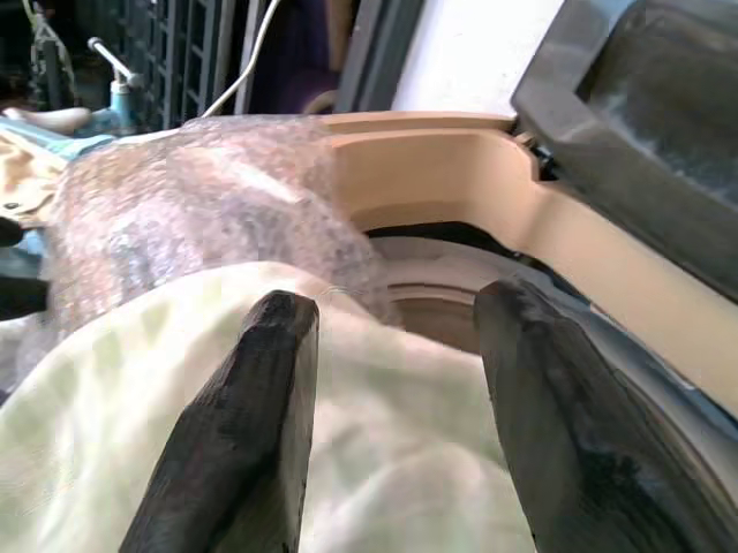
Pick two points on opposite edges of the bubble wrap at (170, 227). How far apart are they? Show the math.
True size ≈ 15.8 cm
Edge pixels: (49, 235), (343, 218)
Size in the image = √((343 - 49)² + (235 - 218)²) = 294 px
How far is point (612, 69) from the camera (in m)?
0.366
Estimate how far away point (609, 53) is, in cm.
36.4
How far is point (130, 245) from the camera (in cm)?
19.9
